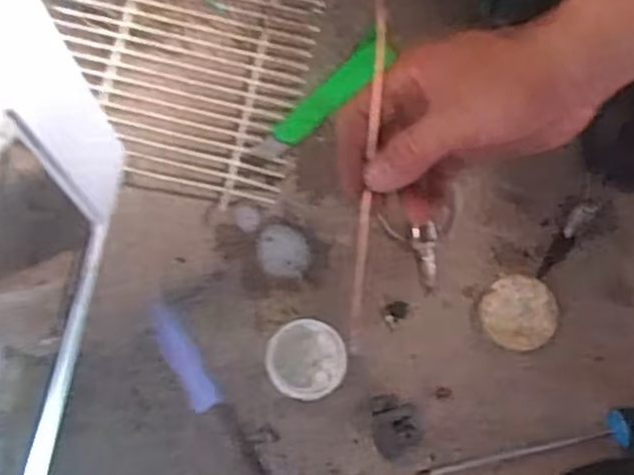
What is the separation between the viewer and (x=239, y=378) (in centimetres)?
58.4

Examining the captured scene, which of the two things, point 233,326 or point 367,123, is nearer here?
point 367,123

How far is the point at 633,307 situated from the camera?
0.61 meters

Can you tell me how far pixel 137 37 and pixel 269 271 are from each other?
0.22m

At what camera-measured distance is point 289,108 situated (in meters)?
0.64

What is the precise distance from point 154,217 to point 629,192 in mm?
377

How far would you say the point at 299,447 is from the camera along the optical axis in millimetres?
576

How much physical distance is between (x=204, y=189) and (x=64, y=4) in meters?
0.20

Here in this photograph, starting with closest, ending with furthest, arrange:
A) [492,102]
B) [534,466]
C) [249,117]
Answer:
1. [492,102]
2. [534,466]
3. [249,117]

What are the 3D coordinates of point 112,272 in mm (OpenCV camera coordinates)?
(-159, 27, 598)

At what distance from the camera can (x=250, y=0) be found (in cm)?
65.1

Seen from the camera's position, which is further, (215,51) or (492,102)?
(215,51)

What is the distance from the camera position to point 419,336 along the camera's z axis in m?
0.60

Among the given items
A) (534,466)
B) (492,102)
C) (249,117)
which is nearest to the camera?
(492,102)

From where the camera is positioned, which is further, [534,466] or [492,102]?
[534,466]

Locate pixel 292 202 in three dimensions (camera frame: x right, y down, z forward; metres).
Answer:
(-0.020, -0.028, 0.621)

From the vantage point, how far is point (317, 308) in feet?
1.97

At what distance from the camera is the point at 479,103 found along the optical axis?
39.8cm

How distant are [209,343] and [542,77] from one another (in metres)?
0.32

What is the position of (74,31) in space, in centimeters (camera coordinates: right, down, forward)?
(-19.7, -16.8, 62.7)

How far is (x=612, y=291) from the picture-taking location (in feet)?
2.00

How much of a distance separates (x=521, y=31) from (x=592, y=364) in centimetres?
30.3

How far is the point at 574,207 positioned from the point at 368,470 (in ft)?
0.86
